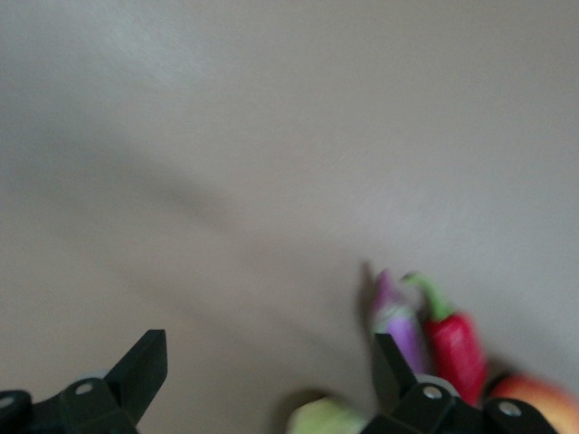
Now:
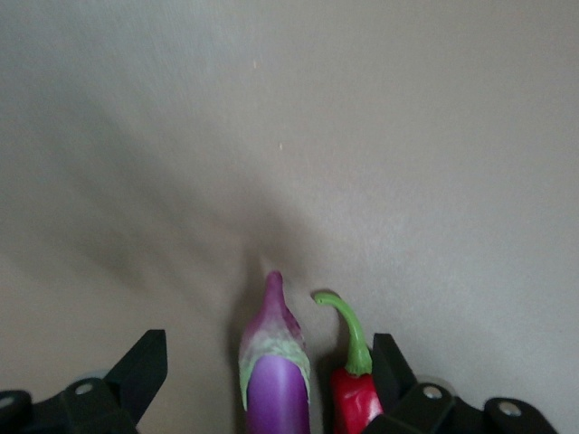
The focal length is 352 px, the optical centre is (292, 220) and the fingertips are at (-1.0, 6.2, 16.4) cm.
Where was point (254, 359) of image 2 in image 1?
[382, 323]
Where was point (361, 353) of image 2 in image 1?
[440, 306]
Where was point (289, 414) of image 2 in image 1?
[409, 350]
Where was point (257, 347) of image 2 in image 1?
[383, 316]
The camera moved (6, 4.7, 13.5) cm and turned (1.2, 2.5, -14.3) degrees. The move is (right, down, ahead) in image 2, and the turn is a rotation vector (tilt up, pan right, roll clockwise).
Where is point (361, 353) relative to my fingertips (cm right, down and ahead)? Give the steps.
Same point in image 1: (440, 306)
Lens distortion: small
Without the rotation = (440, 306) rotated by (-1.2, -2.5, 14.3) degrees = (397, 344)
Parallax in x = 397 − 361 = 36 px
Pixels from centre = 397 − 292 = 105 px
Depth = (focal length × move right − pixels from centre × move ahead) ÷ parallax = (352 × 6 − 105 × 13.5) ÷ 36 = (2112 − 1417.5) ÷ 36 = 694.5 ÷ 36 = 19.3 cm
Right of the camera = (x − centre x) × depth ÷ focal length = (361 − 292) × 19.3 ÷ 352 = 3.8 cm
Down from the camera = (y − centre y) × depth ÷ focal length = (353 − 220) × 19.3 ÷ 352 = 7.3 cm
From the fingertips = (right, down, depth) − fingertips = (3.8, 7.3, 19.3) − (-1.0, 6.2, 16.4) = (4.8, 1.1, 2.9) cm
If I closed now, would that point be between the fingertips? no
